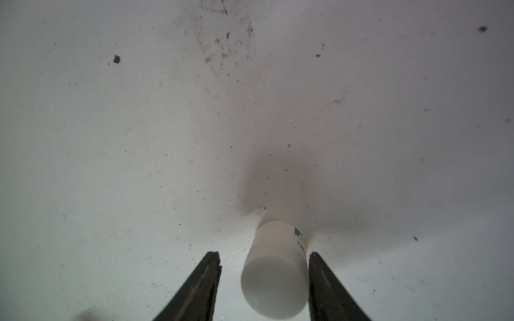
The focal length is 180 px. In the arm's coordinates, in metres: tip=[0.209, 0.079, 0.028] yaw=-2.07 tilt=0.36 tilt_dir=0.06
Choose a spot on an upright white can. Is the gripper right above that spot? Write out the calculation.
Upright white can: pixel (275, 277)
Going straight down, the gripper lands at: (259, 261)
Error right in the image ≈ 0.010 m
Error up in the image ≈ 0.003 m
Image right, in the arm's axes = (cos(yaw), sin(yaw)) = (cos(-2.07), sin(-2.07)) = (-0.479, -0.878)
Image up, in the arm's axes = (-sin(yaw), cos(yaw)) = (0.878, -0.479)
Move = error right * image right + error up * image up = 0.010 * (-0.479, -0.878) + 0.003 * (0.878, -0.479) = (-0.002, -0.010) m
Target = tip + move = (0.209, 0.079) + (-0.002, -0.010) = (0.207, 0.069) m
Length of the move = sqrt((-0.002)^2 + (-0.010)^2) = 0.010 m
Lined up (within 0.02 m)? 0.010 < 0.02, so yes
